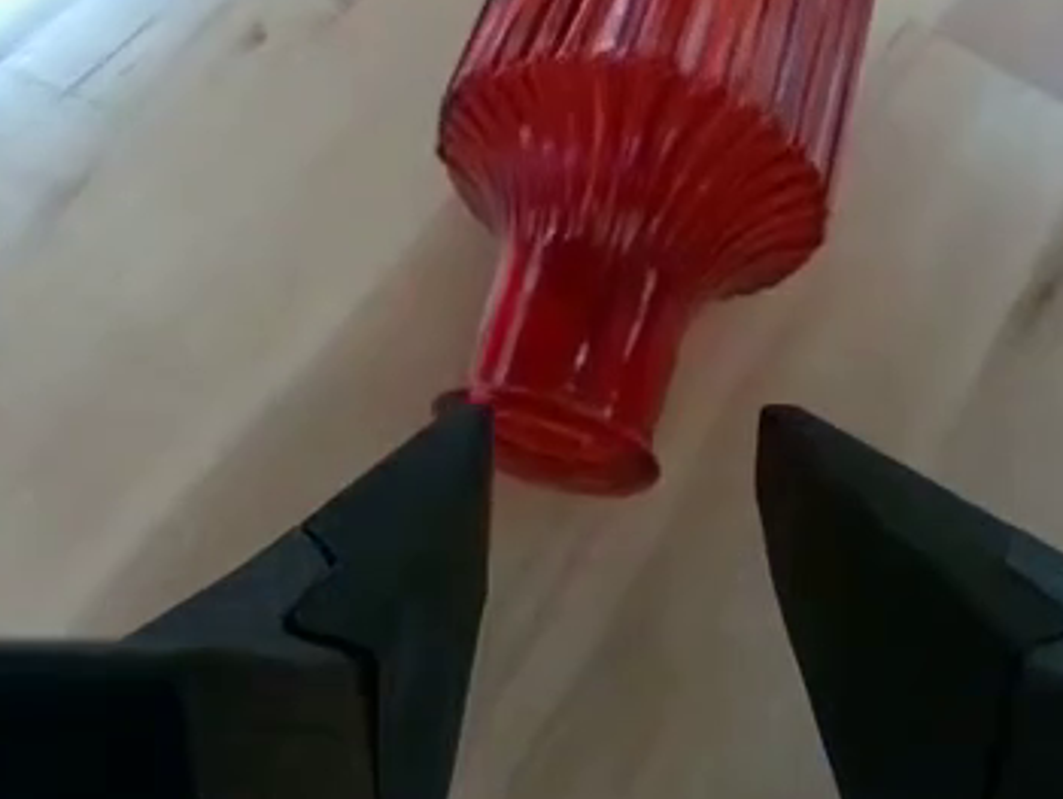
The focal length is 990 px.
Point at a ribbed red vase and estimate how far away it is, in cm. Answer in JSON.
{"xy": [660, 59], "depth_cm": 11.5}
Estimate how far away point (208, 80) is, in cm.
18.0
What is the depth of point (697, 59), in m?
0.115
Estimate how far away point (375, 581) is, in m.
0.066
